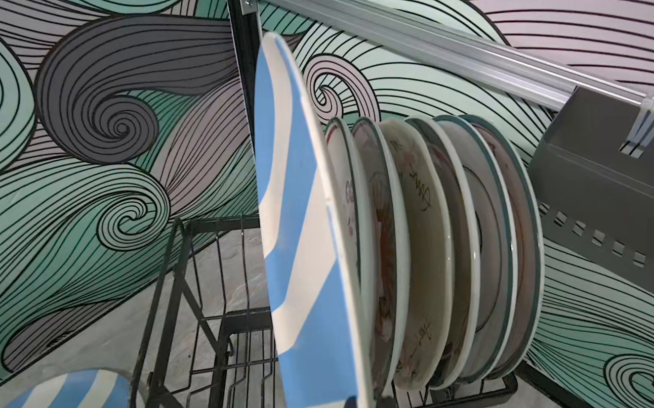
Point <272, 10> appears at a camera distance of 54.6 centimetres.
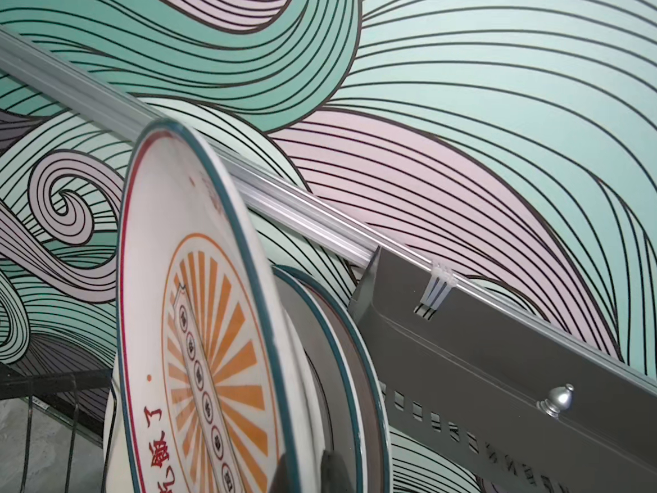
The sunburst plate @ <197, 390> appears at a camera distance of 16.6 centimetres.
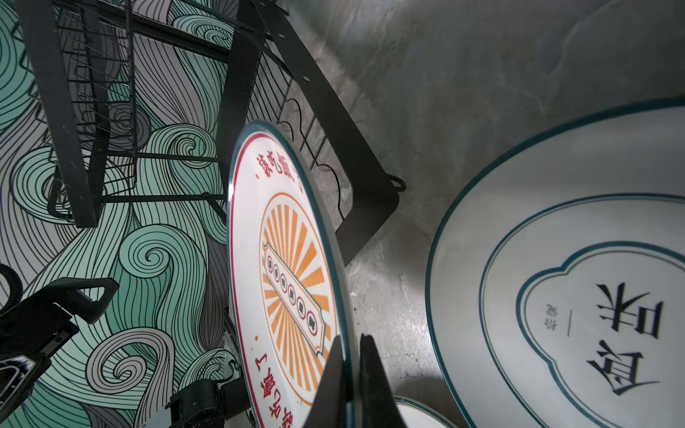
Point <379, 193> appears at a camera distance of 19.7 centimetres.
